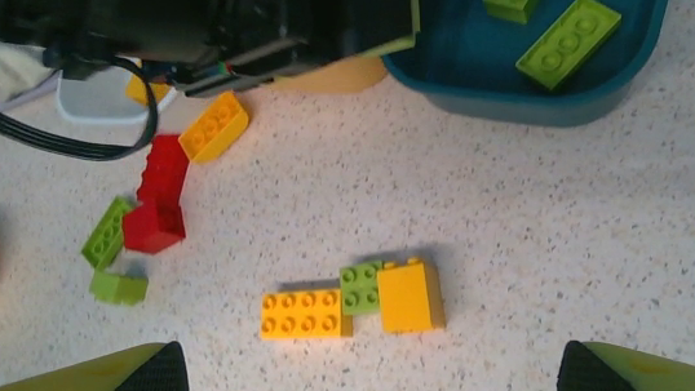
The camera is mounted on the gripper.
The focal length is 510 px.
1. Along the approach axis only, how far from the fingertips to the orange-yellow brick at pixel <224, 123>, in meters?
0.337 m
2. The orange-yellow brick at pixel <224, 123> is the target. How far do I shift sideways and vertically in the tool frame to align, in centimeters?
left: 12.2 cm and down: 7.4 cm
